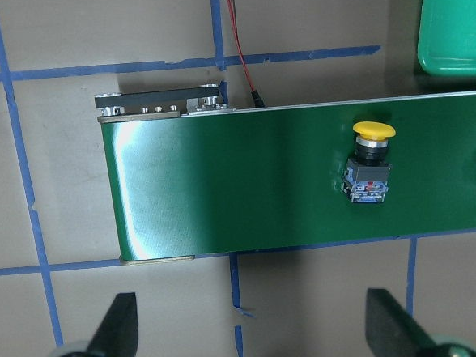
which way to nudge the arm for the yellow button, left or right Right.
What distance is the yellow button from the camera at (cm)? 36.3 centimetres.
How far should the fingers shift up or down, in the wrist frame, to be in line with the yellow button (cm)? 6.6 centimetres up.
